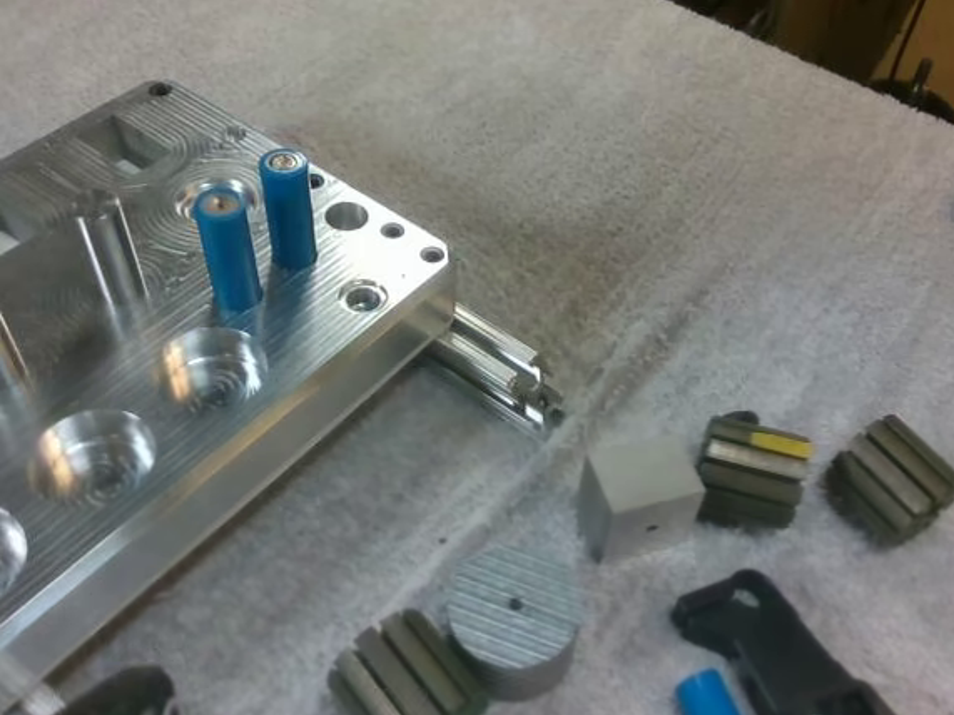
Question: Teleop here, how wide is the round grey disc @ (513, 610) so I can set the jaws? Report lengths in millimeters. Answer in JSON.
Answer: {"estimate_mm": 45}

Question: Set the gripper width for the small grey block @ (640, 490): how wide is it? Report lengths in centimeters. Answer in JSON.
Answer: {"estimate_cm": 5.1}

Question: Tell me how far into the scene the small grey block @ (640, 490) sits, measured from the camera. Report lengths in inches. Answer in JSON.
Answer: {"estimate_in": 14.9}

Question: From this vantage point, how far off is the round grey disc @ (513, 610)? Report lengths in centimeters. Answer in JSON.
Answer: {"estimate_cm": 35.2}

